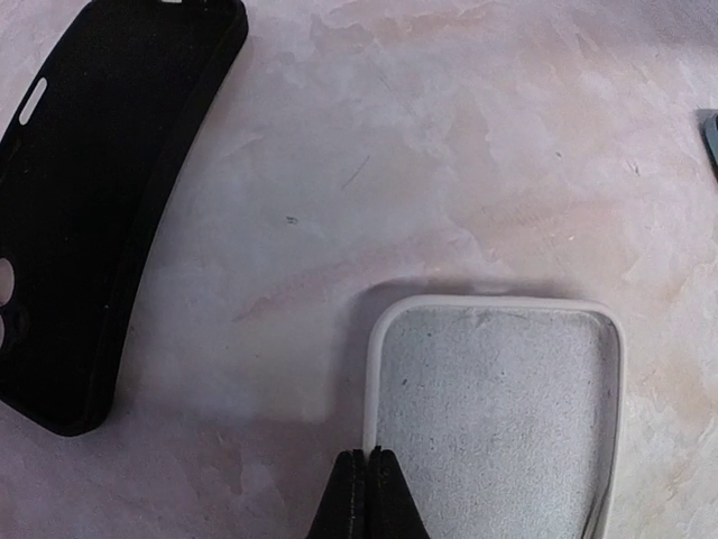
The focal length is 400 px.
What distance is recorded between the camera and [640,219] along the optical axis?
11.8 centimetres

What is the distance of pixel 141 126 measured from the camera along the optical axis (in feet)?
0.348

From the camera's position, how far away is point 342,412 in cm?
10.1

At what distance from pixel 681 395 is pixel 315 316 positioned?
13.6 cm

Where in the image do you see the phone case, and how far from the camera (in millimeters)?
(494, 417), 101 millimeters

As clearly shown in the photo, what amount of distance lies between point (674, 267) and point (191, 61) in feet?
0.613

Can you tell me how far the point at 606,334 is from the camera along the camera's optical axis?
108 mm

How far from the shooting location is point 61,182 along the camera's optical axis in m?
0.102

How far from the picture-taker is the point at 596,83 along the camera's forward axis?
12.7cm

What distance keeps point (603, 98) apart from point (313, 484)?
0.555ft

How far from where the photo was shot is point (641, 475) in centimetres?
10.3

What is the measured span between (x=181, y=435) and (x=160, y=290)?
4.2 cm

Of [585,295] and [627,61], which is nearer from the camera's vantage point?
[585,295]

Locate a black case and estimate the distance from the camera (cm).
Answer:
[102, 202], 10.2 cm

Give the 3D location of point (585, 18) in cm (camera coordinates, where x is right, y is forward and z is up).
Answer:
(10.2, 13.4, 11.4)

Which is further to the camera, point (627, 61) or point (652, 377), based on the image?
point (627, 61)

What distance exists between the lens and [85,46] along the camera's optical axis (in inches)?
4.27

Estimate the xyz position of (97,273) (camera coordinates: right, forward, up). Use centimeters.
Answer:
(-7.7, 9.8, -0.1)
